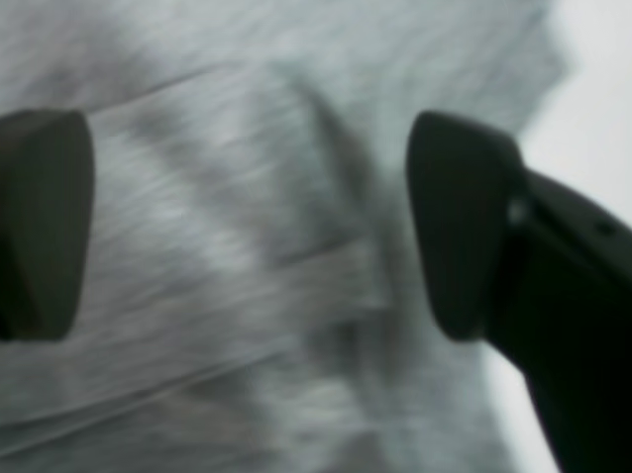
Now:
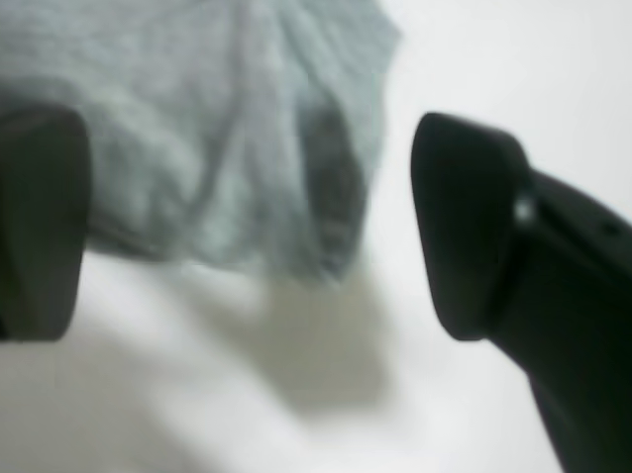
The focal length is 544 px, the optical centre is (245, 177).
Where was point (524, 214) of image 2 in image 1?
on the gripper
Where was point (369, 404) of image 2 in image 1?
out of view
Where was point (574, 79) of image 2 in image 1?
out of view
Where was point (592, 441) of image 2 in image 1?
on the gripper
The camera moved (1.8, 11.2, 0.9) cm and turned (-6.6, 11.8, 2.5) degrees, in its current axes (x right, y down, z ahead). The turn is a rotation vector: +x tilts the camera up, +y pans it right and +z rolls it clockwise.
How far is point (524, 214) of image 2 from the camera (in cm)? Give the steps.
In image 1: it moves with the camera, so can't triangulate
Depth ≈ 7.1 cm
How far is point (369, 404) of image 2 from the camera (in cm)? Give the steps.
In image 1: out of view, so can't triangulate
Depth ≈ 15.0 cm
